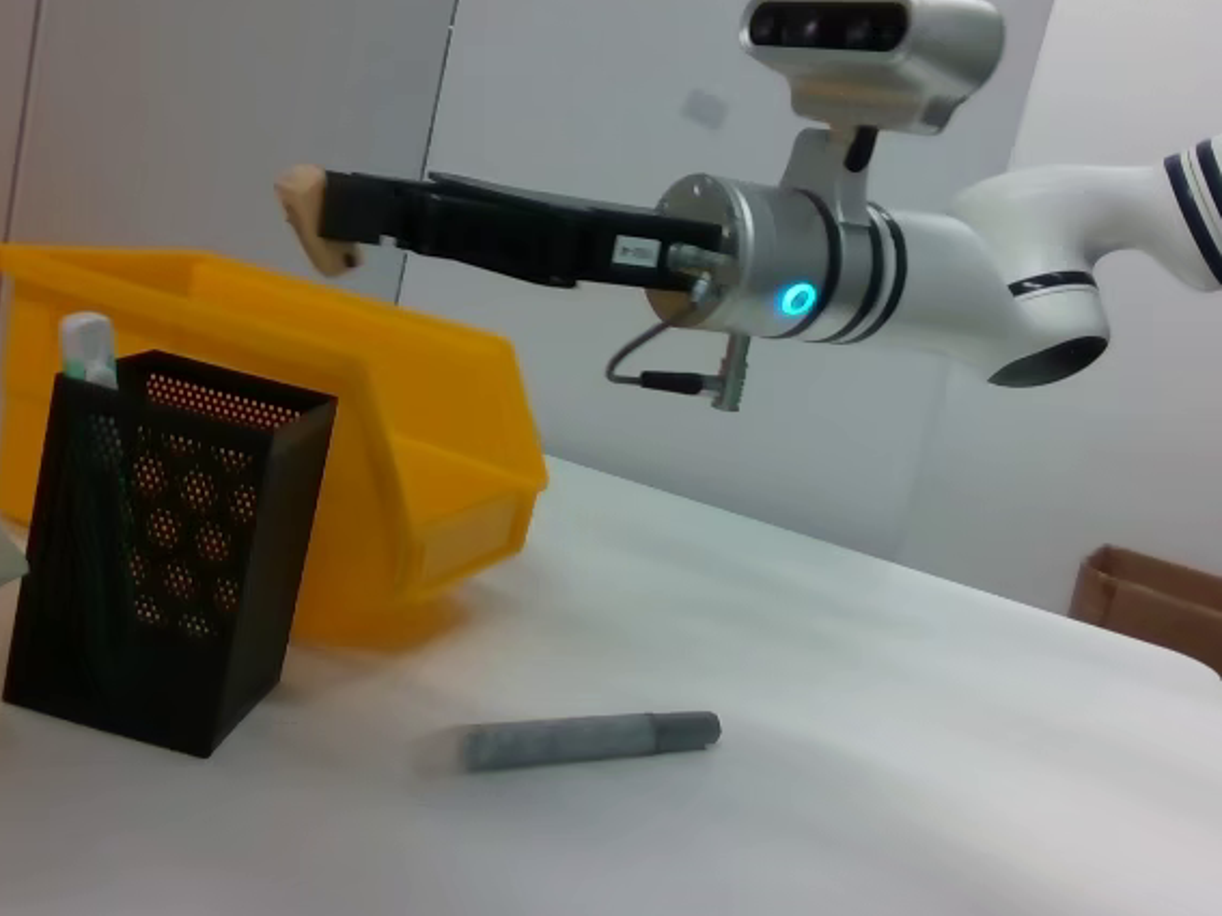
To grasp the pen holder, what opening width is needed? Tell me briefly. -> Close to 10 cm.
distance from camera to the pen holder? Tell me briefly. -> Close to 41 cm.
